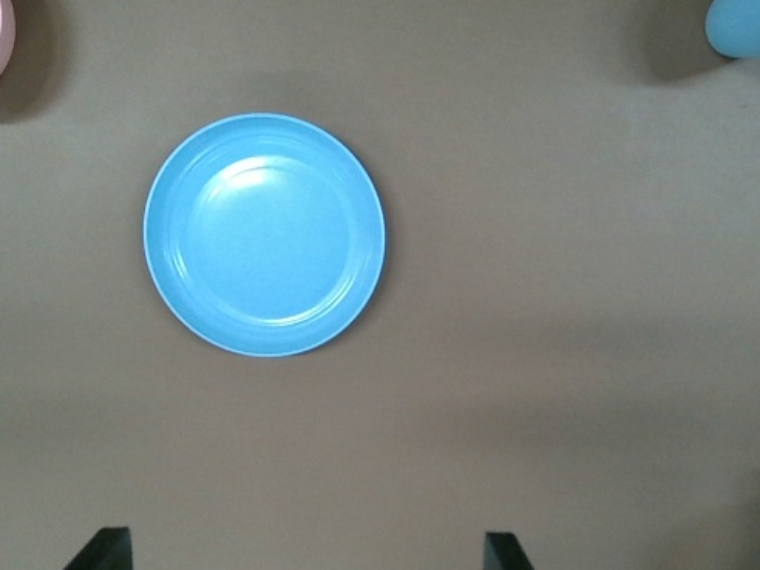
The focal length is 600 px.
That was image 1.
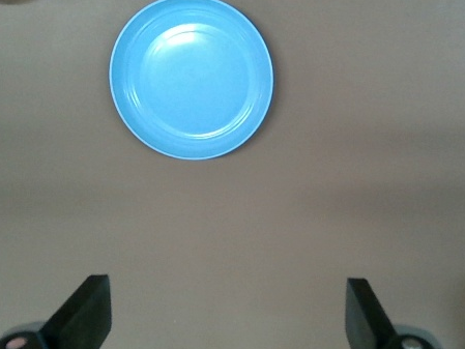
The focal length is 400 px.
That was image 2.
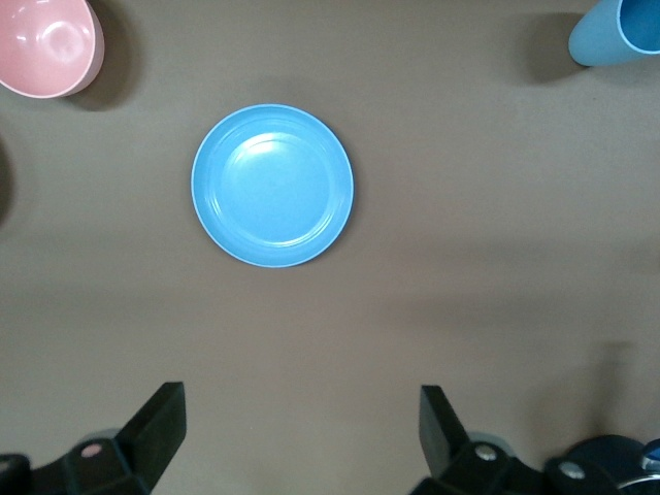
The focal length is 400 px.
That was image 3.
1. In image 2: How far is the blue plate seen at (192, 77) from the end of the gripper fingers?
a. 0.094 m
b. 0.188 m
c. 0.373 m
c.
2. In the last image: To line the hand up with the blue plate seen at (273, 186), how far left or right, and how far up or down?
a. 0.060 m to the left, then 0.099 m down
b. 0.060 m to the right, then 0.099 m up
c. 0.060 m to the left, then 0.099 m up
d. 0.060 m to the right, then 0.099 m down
c.
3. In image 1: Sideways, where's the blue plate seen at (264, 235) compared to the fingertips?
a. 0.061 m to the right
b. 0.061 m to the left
b.
